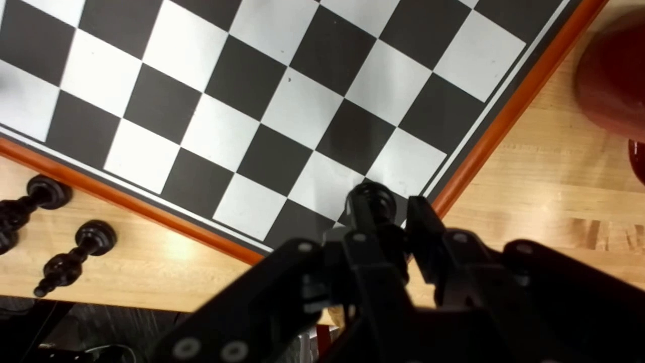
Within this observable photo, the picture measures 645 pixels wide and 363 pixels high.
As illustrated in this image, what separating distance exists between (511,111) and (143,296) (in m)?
0.32

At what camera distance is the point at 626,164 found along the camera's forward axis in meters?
0.27

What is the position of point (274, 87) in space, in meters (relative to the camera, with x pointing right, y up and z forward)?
(-0.031, 0.059, 0.231)

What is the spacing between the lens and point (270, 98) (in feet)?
0.77

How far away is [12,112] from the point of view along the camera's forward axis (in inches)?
9.36

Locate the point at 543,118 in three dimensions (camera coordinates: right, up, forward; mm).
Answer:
(151, 44, 255)

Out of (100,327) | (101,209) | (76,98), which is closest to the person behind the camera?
(76,98)

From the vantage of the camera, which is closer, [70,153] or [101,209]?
[70,153]

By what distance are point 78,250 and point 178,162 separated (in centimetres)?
10.2

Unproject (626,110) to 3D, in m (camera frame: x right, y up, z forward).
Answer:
(0.170, 0.040, 0.208)

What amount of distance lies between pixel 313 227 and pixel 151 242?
135 millimetres

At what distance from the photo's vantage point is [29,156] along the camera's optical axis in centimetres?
25.2

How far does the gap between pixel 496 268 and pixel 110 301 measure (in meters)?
0.33

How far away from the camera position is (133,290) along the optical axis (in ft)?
1.04

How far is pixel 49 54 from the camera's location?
22.4 cm

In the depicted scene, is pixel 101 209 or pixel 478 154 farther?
pixel 101 209

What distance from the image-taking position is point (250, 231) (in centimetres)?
27.1

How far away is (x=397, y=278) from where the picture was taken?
97 millimetres

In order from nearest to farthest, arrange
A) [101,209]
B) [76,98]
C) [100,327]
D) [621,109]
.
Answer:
[621,109] → [76,98] → [101,209] → [100,327]

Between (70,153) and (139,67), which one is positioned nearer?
(139,67)

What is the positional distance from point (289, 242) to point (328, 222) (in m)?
0.15

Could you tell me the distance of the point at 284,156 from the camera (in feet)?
0.81

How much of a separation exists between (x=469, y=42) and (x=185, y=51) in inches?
6.71
